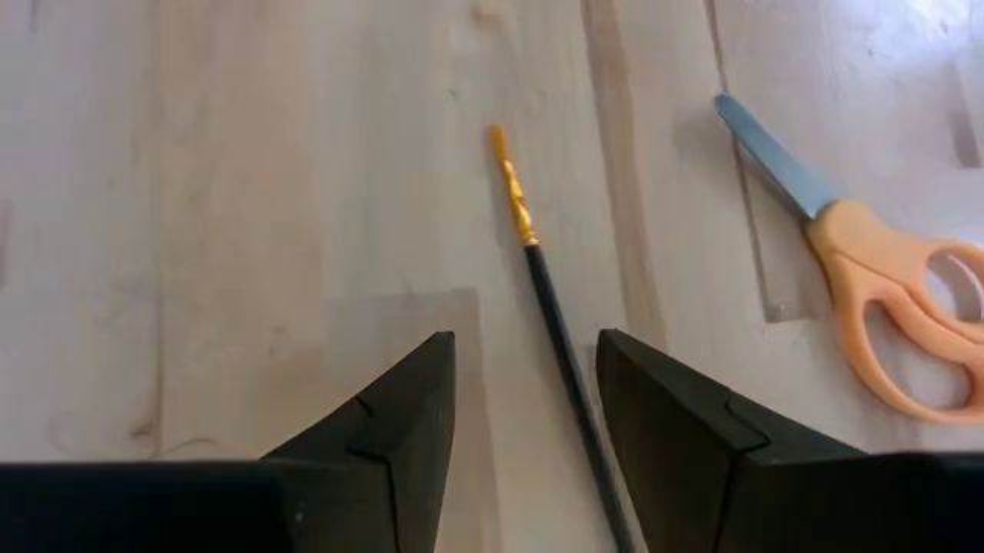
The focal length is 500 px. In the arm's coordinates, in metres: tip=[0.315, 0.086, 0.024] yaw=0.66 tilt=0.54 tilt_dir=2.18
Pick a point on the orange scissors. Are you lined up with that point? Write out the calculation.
Orange scissors: pixel (872, 258)
Spot straight below the gripper: (522, 357)
Error right in the image ~ 0.106 m
Error up in the image ~ 0.029 m
Image right, in the arm's axes = (cos(yaw), sin(yaw)) = (cos(0.66), sin(0.66)) = (0.790, 0.613)
Image up, in the arm's axes = (-sin(yaw), cos(yaw)) = (-0.613, 0.790)
Move = error right * image right + error up * image up = 0.106 * (0.790, 0.613) + 0.029 * (-0.613, 0.790) = (0.066, 0.088) m
Target = tip + move = (0.315, 0.086) + (0.066, 0.088) = (0.381, 0.174) m
Length of the move = sqrt(0.066**2 + 0.088**2) = 0.110 m
Lined up (within 0.02 m)? 0.110 >= 0.02, so no
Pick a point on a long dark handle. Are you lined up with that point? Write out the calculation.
Long dark handle: pixel (578, 401)
Spot straight below the gripper: (522, 357)
Error right in the image ~ 0.017 m
Error up in the image ~ -0.013 m
Image right, in the arm's axes = (cos(yaw), sin(yaw)) = (cos(0.66), sin(0.66)) = (0.790, 0.613)
Image up, in the arm's axes = (-sin(yaw), cos(yaw)) = (-0.613, 0.790)
Move = error right * image right + error up * image up = 0.017 * (0.790, 0.613) + (-0.013) * (-0.613, 0.790) = (0.021, 0.000) m
Target = tip + move = (0.315, 0.086) + (0.021, 0.000) = (0.336, 0.086) m
Length of the move = sqrt(0.021**2 + 0.000**2) = 0.021 m
Lined up (within 0.02 m)? 0.021 >= 0.02, so no
